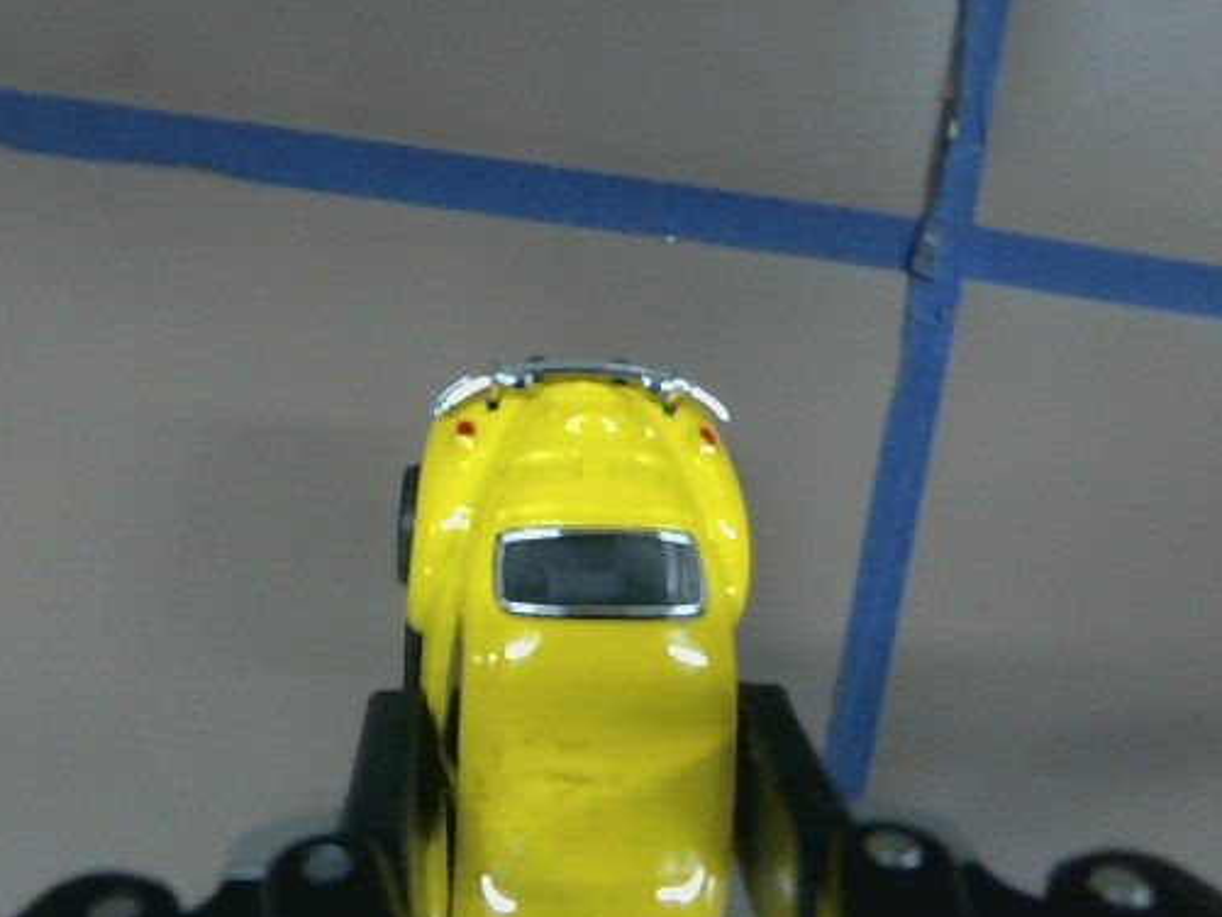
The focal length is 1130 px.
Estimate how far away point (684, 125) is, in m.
0.20
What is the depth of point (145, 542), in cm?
19.9
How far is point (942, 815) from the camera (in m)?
0.22
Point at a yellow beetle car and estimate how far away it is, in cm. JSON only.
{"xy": [574, 537], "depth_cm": 13.7}
